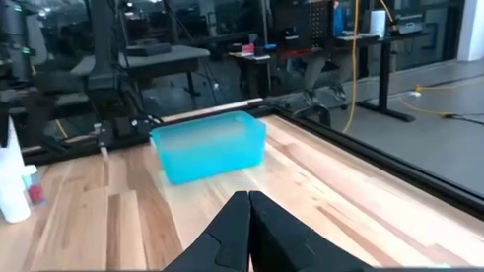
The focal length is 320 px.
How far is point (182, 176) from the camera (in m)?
0.507
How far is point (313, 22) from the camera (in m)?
2.374
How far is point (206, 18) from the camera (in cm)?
351.6
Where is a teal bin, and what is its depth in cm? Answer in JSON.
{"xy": [211, 145], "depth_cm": 50.5}
